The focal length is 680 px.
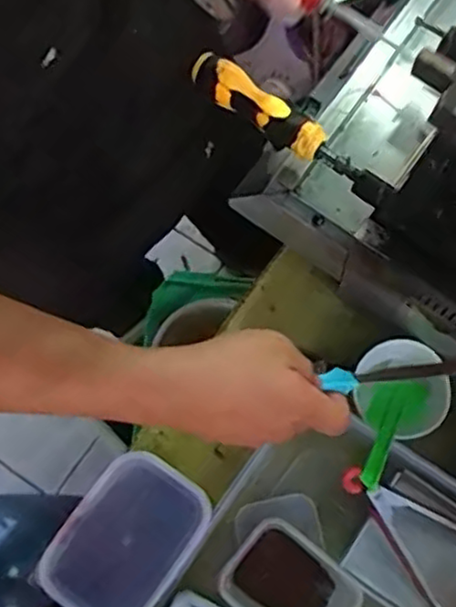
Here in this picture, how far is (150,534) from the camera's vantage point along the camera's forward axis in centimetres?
56.8

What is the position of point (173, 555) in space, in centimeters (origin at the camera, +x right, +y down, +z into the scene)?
(-4.2, 20.7, 56.2)

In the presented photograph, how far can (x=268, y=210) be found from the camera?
60.1cm

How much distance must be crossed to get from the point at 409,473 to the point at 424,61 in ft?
1.223

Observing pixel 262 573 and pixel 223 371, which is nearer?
pixel 223 371

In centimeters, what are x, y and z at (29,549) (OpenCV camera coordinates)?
(-27.7, 35.3, 101.5)

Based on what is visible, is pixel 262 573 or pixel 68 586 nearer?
pixel 68 586

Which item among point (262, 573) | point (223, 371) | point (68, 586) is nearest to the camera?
point (223, 371)

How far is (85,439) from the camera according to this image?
56.64 inches

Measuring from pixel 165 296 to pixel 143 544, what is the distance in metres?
0.384

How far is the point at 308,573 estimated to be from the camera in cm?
61.8

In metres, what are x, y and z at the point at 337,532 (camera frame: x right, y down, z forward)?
(0.105, 0.217, 0.626)

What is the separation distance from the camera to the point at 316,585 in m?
0.616

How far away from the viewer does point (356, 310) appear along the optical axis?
67.9 cm

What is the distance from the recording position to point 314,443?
65.9 centimetres

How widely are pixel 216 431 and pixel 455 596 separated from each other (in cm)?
32.7

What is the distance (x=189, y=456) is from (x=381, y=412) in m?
0.194

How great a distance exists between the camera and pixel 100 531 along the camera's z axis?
0.569 metres

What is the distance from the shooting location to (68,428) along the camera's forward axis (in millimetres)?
1451

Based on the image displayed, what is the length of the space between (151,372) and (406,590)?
35.0 cm

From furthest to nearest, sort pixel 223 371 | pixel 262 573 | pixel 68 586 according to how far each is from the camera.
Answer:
pixel 262 573, pixel 68 586, pixel 223 371
